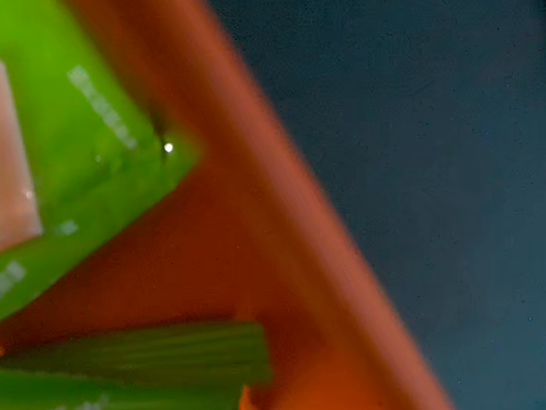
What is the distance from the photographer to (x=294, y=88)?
8.1 cm

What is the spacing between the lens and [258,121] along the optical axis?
0.08 m

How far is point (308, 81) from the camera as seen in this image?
82 mm

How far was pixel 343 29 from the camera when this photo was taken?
8.0cm

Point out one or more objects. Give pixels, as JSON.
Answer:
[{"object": "storage box", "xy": [142, 1]}]

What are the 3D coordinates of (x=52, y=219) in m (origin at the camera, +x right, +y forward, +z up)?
(-0.027, 0.055, -0.002)

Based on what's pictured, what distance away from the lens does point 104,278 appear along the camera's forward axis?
0.08 meters

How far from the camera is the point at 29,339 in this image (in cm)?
7.5

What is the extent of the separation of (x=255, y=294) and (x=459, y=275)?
0.04 m

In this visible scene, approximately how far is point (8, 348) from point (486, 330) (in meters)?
0.10

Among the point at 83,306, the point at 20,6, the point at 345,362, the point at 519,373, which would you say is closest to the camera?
the point at 20,6

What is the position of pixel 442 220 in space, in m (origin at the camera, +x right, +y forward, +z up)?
(0.029, 0.104, -0.003)

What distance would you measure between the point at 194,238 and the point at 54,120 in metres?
0.04

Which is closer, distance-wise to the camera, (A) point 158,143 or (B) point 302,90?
(A) point 158,143

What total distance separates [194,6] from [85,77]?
23 millimetres

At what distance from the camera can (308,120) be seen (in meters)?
0.08

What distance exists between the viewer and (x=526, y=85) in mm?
97

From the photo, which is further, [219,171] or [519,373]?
[519,373]
